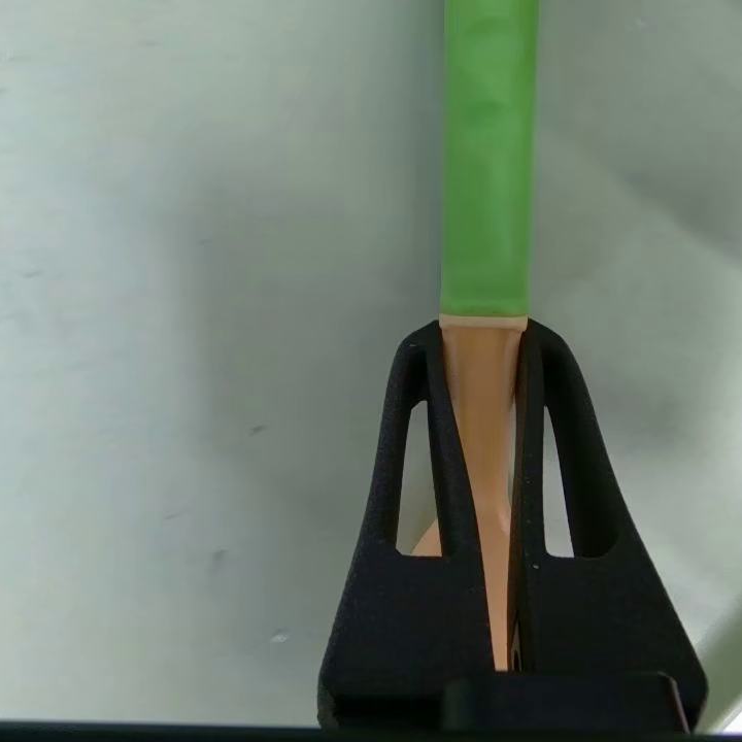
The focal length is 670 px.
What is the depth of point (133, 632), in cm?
15.2
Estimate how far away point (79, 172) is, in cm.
12.6
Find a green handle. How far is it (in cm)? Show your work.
Position in the image: (495, 140)
Edge pixels: (445, 157), (531, 158)
Span in the image = sqrt((531 - 445)**2 + (158 - 157)**2) = 86 px
Actual span ~ 1.3 cm
Depth = focal length * actual span / span in the image = 670 * 1.3 / 86 = 10.1 cm
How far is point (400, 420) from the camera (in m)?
0.10
